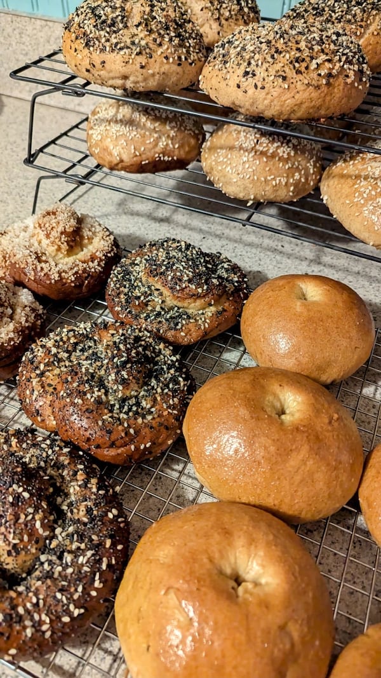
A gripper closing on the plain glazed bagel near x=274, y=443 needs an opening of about 4.1 inches.
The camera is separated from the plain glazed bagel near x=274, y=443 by 16.4 inches.
